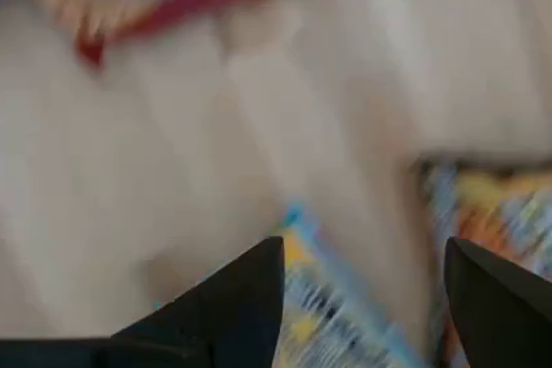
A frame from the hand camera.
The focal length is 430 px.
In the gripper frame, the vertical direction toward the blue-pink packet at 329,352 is down.
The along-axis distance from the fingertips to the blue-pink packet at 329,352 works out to 6.9 cm.
